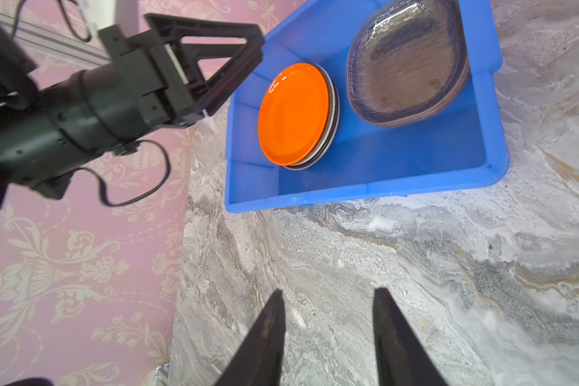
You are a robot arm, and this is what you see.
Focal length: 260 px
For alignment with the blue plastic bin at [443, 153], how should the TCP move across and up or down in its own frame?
Right: 13.0 cm, down: 4.1 cm.
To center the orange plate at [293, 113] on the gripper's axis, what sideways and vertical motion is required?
Left: 4.9 cm, down: 4.3 cm.
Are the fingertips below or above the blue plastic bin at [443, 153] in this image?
Below.
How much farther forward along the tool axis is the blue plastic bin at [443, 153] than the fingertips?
About 19.4 cm.
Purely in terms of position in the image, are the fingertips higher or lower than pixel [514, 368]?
Higher.
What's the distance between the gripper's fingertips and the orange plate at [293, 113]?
About 34.2 cm.
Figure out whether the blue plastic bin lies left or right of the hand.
Right.
